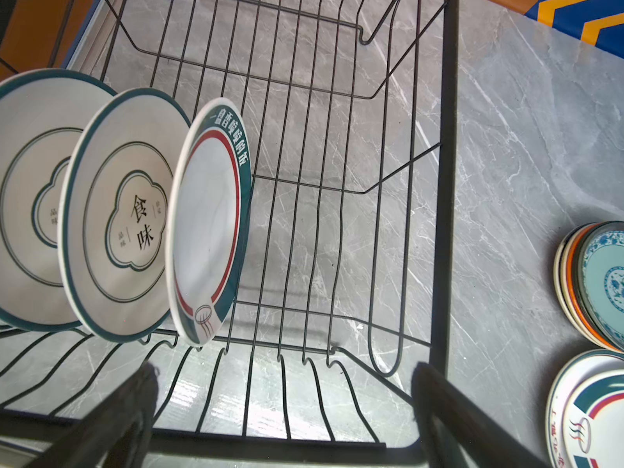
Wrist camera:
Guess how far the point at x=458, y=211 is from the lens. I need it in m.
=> 0.371 meters.
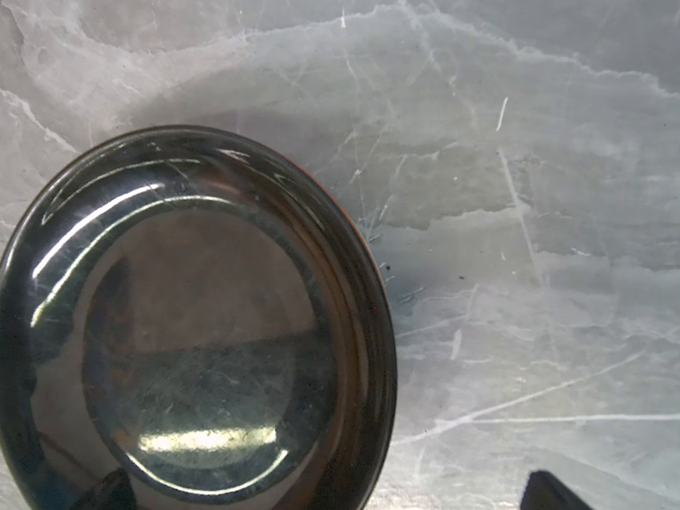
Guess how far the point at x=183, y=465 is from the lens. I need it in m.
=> 0.144 meters.
